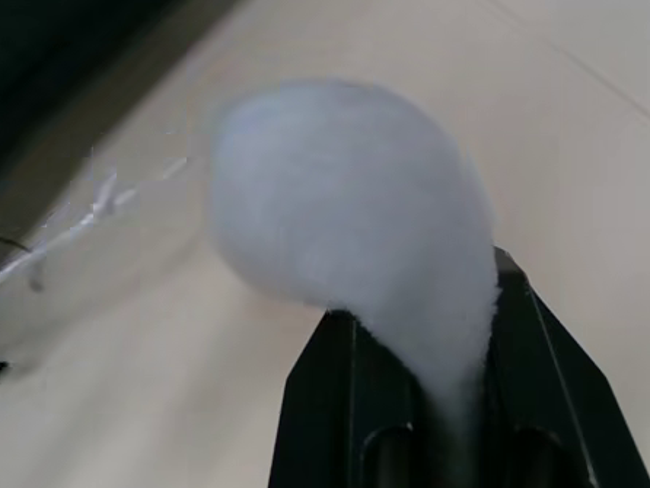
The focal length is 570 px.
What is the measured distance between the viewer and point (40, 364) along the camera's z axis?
133 mm

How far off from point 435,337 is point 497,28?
15.0 centimetres

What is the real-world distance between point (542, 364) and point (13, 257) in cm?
12.2

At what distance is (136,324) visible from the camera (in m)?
0.14

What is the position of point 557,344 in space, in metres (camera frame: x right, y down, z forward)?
(0.027, 0.012, 0.065)

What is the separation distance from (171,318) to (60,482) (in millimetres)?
39

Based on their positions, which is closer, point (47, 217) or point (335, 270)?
point (335, 270)

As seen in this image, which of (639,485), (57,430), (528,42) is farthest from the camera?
(528,42)

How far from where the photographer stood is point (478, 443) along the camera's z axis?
0.07m

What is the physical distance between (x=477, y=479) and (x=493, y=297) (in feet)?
0.07

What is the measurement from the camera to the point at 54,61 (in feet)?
0.43

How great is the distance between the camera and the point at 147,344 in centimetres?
13.4

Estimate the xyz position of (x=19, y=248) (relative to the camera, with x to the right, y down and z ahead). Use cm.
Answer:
(-7.1, 0.1, 13.9)

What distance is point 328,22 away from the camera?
17.2 centimetres

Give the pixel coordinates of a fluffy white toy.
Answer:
[344,197]

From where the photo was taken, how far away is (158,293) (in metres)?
0.13

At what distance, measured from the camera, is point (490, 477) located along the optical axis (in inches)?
2.53

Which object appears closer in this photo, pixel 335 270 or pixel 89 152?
pixel 335 270
